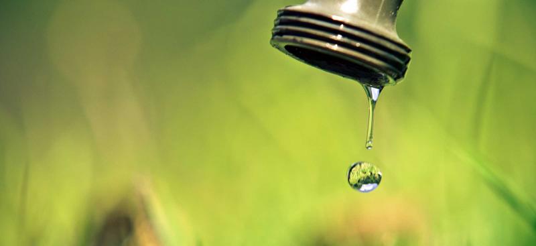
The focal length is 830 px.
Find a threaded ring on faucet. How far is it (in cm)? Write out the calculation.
Pixel: (340, 47)
Edges: (274, 26), (407, 69)
Apparent size = sqrt((407 - 274)^2 + (69 - 26)^2) = 140 px
True size: about 2.6 cm
Distance from the camera = focal length * true size / apparent size = 830 * 2.6 / 140 = 15.4 cm
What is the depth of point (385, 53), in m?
0.15
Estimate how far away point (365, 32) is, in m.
0.15
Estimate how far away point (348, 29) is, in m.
0.15
